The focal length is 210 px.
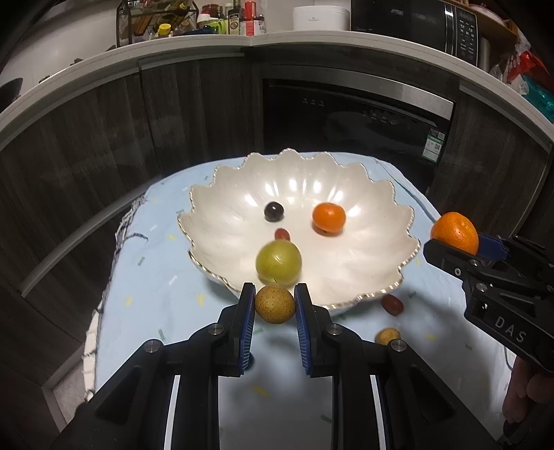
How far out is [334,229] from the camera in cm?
26.8

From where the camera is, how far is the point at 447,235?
0.114m

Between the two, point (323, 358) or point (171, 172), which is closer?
point (323, 358)

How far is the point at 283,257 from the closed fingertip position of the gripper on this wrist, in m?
0.076

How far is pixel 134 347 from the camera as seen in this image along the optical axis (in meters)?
0.170

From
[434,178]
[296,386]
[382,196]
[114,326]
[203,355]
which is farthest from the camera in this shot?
[434,178]

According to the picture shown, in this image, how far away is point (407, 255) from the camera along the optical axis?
188 mm

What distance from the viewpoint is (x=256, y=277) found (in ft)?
0.768

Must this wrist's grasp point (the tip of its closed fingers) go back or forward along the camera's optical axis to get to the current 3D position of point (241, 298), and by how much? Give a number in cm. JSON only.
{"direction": "back", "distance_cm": 2.9}

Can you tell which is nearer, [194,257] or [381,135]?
[194,257]

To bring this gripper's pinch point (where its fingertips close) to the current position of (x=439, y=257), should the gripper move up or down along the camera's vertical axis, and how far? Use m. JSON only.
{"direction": "up", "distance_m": 0.020}

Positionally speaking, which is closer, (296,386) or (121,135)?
(296,386)

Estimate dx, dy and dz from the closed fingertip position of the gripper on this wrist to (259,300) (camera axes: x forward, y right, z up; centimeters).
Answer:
(-2.1, -0.7, 0.0)

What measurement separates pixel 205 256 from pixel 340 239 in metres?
0.175

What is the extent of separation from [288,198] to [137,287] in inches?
10.15

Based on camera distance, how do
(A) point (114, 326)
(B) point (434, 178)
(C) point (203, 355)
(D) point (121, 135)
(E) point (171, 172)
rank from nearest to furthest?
1. (C) point (203, 355)
2. (A) point (114, 326)
3. (D) point (121, 135)
4. (B) point (434, 178)
5. (E) point (171, 172)

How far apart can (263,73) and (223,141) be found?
10.92 inches

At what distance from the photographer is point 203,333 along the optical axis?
73 millimetres

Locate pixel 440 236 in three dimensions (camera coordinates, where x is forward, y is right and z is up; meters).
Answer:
(0.120, 0.122, 0.000)

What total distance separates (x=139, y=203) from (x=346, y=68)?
0.585 meters

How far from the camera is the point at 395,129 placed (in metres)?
0.430

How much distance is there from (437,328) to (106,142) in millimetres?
697

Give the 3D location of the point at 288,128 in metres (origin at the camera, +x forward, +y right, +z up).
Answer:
(0.645, 0.051, 0.362)

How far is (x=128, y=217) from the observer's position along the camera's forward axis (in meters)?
0.321

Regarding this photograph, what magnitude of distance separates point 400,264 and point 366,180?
16.2 centimetres

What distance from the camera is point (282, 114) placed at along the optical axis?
0.623 metres

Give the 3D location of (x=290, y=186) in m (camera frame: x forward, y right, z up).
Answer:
(0.340, 0.029, 0.082)
